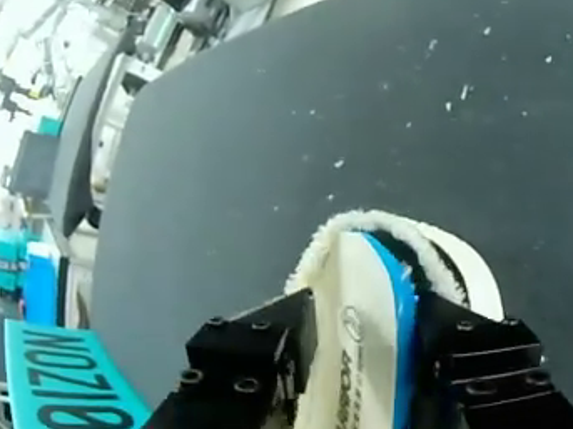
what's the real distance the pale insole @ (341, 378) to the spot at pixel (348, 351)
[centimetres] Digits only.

1.2

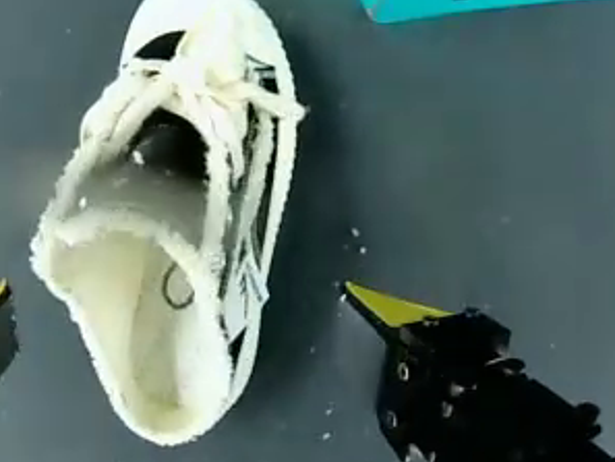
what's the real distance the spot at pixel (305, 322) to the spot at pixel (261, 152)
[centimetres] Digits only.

11.2

